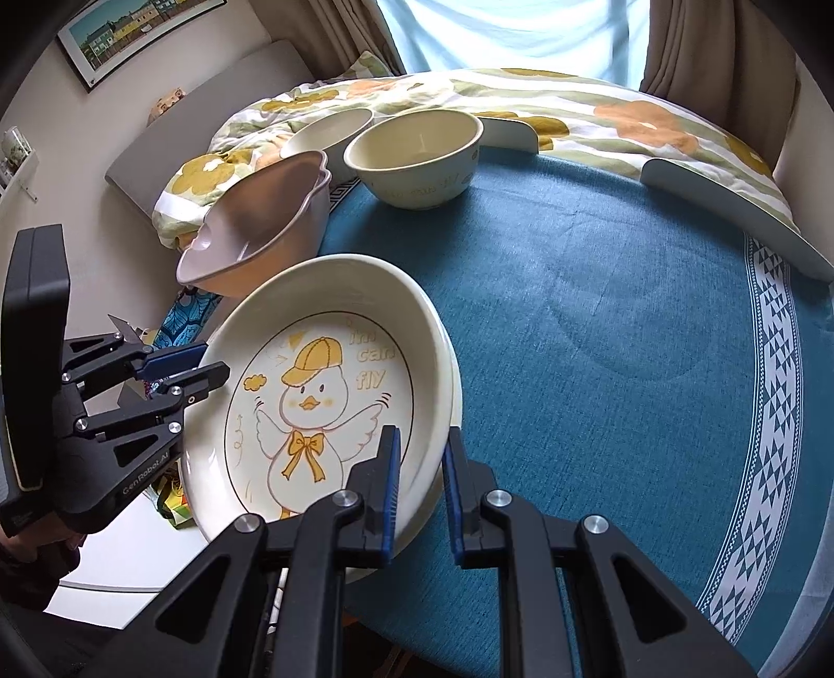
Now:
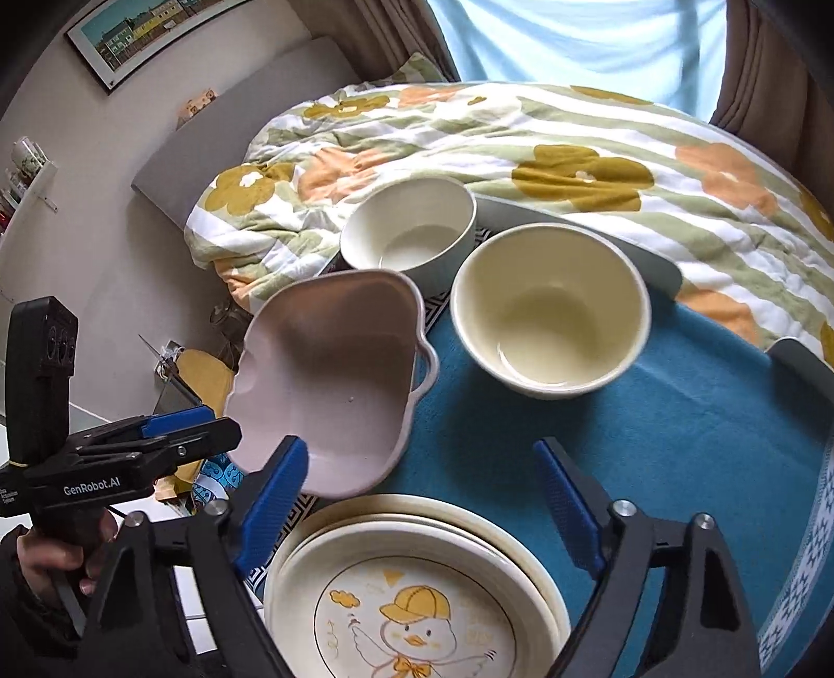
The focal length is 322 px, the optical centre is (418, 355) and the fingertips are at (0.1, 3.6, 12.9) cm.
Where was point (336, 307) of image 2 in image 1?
[275, 188]
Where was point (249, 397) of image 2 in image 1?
[203, 254]
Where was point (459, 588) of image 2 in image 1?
[352, 328]
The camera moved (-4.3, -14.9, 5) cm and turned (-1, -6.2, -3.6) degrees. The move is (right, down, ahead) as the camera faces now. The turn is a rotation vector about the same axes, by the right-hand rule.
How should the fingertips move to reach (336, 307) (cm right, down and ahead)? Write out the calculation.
Same point in image 1: (275, 188)
Lens distortion: too large to triangulate
Depth by eye: about 24.2 cm
Right of the camera: about -6.4 cm
Down from the camera: about -3.7 cm
Offset = (right, down, depth) - fingertips = (-6.4, -3.7, 24.2) - (0.1, 3.6, 12.9) = (-6.5, -7.3, 11.3) cm
Between the fingers? no
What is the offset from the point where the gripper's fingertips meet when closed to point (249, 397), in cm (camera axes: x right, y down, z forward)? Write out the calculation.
Same point in image 1: (203, 254)
Lens distortion: too large to triangulate
Depth by eye: about 22.6 cm
Right of the camera: about -13.3 cm
Down from the camera: about 3.3 cm
Offset = (right, down, depth) - fingertips = (-13.3, 3.3, 22.6) - (0.1, 3.6, 12.9) = (-13.4, -0.3, 9.7) cm
Between the fingers? no
